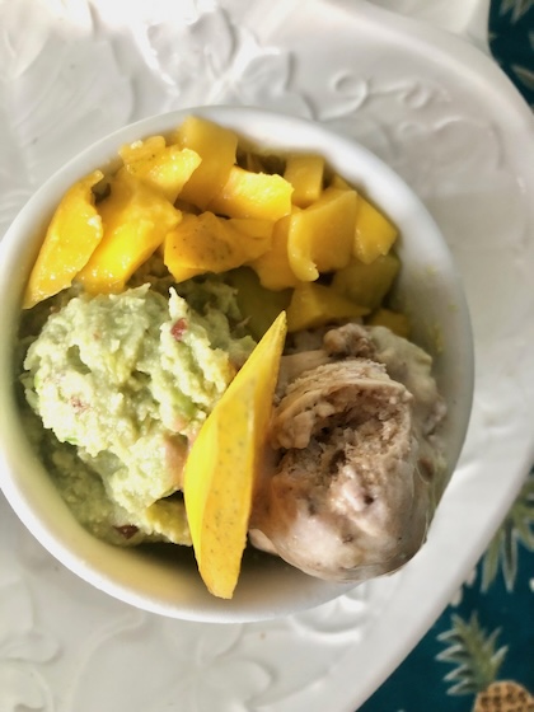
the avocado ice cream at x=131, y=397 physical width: 5.2 centimetres
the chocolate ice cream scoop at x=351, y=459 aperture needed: 3.4 centimetres
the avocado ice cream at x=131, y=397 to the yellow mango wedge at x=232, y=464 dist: 3.4 centimetres
